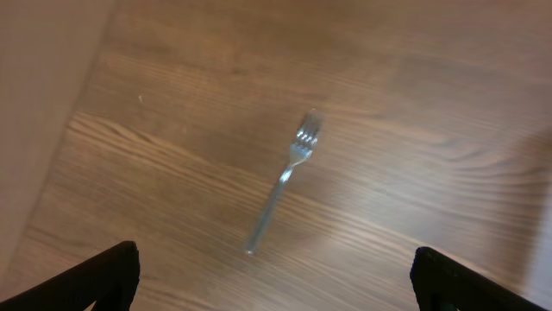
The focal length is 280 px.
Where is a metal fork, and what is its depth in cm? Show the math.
Position in the image: (304, 143)
Opposite edges: (250, 254), (318, 112)
Span in the image = sqrt((318 - 250)^2 + (254 - 112)^2) = 157 px
Real span ≈ 18.9 cm
Distance = focal length * real span / span in the image = 280 * 18.9 / 157 = 33.7 cm
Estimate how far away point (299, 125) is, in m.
0.342
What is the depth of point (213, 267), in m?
0.338
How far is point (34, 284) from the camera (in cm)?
36.5
